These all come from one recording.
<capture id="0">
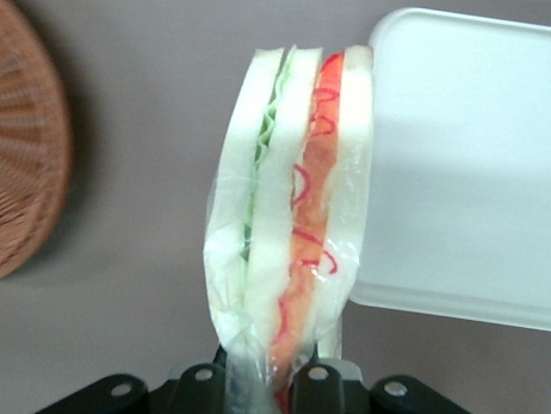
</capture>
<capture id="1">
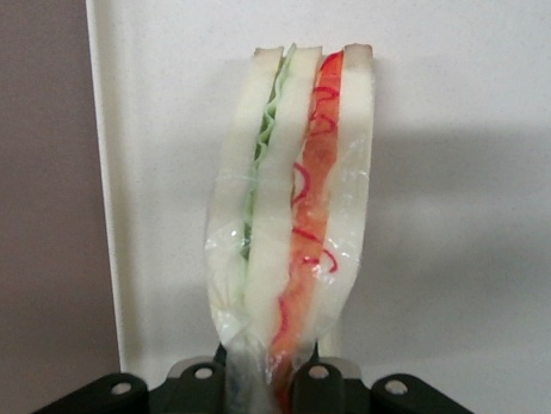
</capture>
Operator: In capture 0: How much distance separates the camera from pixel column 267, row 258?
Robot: I'd say 13.5cm.
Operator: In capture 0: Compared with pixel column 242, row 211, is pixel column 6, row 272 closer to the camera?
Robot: nope
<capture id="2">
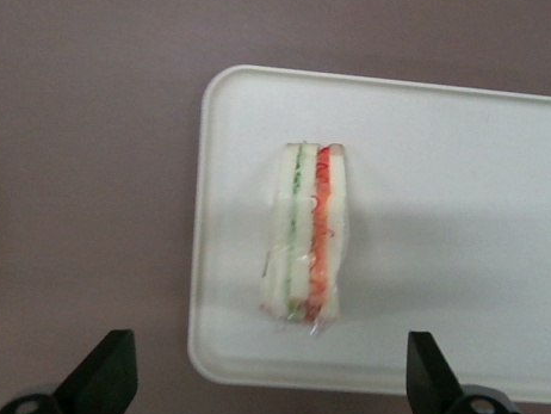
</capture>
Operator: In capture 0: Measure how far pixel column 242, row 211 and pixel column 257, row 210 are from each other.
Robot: Just about 0.4cm.
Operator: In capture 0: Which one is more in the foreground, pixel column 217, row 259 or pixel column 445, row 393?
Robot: Pixel column 217, row 259.
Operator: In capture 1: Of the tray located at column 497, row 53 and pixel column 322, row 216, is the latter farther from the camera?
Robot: nope
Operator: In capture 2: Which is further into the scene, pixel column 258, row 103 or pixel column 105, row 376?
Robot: Pixel column 258, row 103.
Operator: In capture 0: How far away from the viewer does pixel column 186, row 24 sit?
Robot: Approximately 39.2cm.
